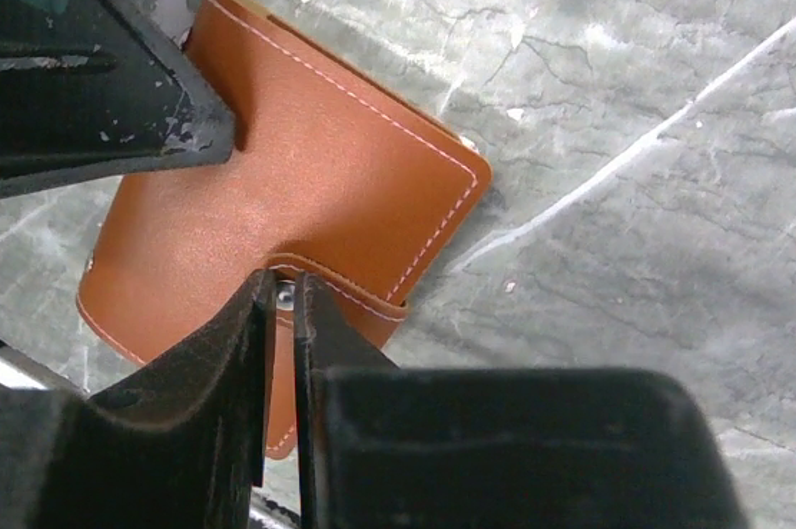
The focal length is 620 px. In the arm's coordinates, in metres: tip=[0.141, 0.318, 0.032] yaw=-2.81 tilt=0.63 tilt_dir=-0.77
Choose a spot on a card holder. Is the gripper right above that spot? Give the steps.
Card holder: pixel (347, 188)
Going straight down, the gripper lands at: (317, 252)
Offset right in the picture ≈ 0.012 m
Offset up in the picture ≈ 0.023 m
Picture right, in the arm's axes = (cos(yaw), sin(yaw)) = (cos(-2.81), sin(-2.81)) = (-0.946, -0.326)
Picture up, in the arm's axes = (-sin(yaw), cos(yaw)) = (0.326, -0.946)
Move = offset right × picture right + offset up × picture up = 0.012 × (-0.946, -0.326) + 0.023 × (0.326, -0.946) = (-0.004, -0.026) m
Target = tip + move = (0.141, 0.318) + (-0.004, -0.026) = (0.137, 0.292) m
Length of the move = √((-0.004)² + (-0.026)²) = 0.026 m
Lined up (within 0.02 m)? 0.026 ≥ 0.02, so no
